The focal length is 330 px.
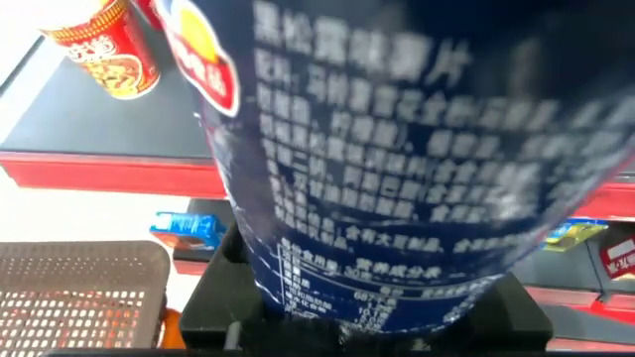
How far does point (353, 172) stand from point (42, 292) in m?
0.51

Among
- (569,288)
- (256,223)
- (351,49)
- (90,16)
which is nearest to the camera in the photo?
(351,49)

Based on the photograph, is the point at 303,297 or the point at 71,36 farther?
the point at 71,36

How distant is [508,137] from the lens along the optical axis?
0.110ft

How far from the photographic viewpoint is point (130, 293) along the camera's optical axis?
37.6cm

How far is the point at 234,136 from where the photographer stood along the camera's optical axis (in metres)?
0.04

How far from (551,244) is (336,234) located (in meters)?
0.75

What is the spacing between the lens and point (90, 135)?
347 millimetres

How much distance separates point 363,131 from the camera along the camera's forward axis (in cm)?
3.5

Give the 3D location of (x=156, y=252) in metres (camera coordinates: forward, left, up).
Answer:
(0.339, 0.171, -0.074)

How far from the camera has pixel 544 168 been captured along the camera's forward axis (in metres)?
0.04

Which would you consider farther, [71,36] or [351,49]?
[71,36]

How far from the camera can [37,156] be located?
335mm

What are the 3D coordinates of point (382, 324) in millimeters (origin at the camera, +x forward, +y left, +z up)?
(64, -12, -28)

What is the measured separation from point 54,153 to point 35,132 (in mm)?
45

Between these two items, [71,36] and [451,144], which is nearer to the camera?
[451,144]

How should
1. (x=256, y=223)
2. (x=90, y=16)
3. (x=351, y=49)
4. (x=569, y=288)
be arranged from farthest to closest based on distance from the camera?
(x=569, y=288), (x=90, y=16), (x=256, y=223), (x=351, y=49)

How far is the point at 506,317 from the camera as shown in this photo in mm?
69

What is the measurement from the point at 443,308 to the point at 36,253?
1.424ft

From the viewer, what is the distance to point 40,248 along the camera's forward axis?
0.34 m

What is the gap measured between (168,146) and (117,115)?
8.2cm

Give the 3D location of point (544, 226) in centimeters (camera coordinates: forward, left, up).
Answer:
(4.5, -3.1, -0.6)

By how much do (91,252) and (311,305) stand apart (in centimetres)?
37.9
